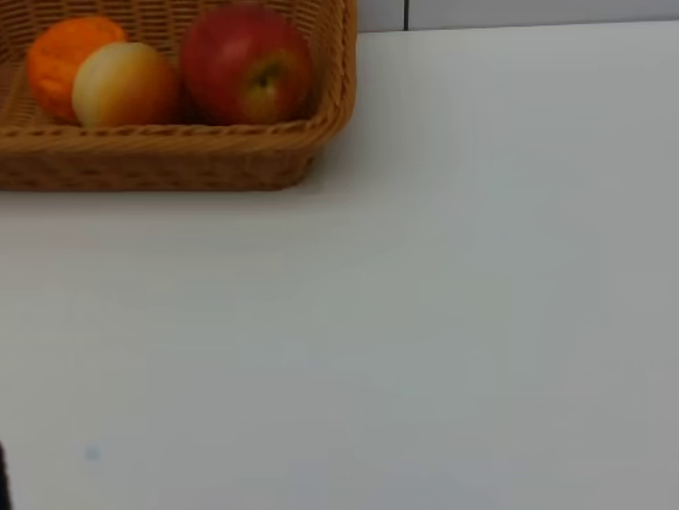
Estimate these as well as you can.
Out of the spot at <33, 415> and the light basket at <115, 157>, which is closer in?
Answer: The spot at <33, 415>
